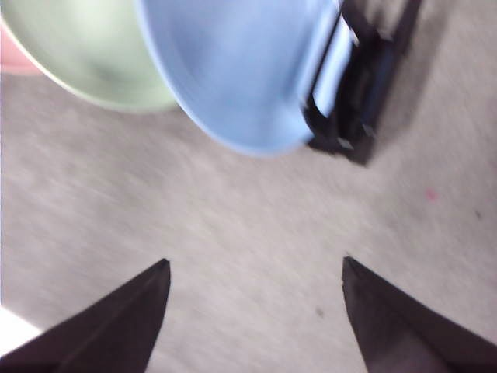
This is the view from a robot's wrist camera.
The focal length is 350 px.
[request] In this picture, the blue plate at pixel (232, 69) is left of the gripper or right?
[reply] Pretty sure it's left.
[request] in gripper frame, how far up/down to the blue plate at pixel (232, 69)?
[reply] The gripper should go 5.7 centimetres up.
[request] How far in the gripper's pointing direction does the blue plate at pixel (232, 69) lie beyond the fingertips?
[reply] Around 19.5 centimetres to go.
